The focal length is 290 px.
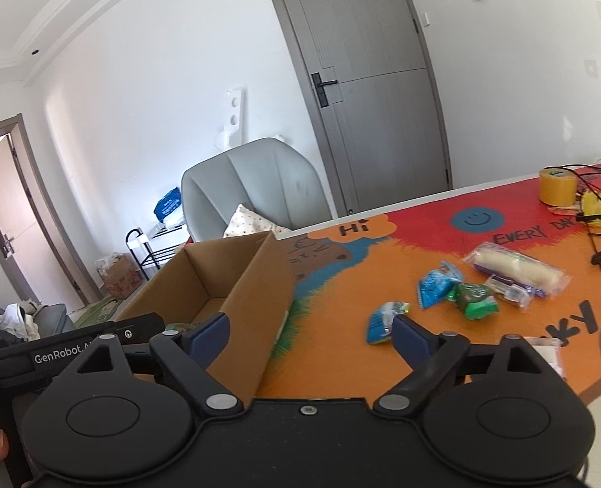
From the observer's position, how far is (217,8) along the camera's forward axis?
1441mm

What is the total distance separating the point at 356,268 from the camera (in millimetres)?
421

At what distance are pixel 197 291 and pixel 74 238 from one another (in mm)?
2664

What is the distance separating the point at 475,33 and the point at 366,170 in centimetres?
119.4

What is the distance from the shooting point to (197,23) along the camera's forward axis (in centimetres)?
149.1

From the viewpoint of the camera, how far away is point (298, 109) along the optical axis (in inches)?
69.71

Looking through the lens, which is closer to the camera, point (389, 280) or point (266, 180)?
point (389, 280)

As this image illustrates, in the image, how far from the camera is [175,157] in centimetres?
196.0

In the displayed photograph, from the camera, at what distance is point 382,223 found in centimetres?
51.7

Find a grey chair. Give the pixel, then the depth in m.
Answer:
(256,183), 1.002 m

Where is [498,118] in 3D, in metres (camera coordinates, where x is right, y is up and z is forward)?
(0.901, 0.579, 1.032)

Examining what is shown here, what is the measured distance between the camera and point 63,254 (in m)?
2.148

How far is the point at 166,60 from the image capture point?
1.619 meters

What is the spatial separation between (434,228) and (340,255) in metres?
0.163

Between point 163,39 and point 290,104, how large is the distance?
3.563 feet

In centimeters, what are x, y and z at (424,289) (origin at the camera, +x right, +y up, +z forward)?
(14.1, -5.1, 31.0)

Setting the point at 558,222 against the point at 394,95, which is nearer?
the point at 558,222

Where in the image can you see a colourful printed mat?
(340, 302)
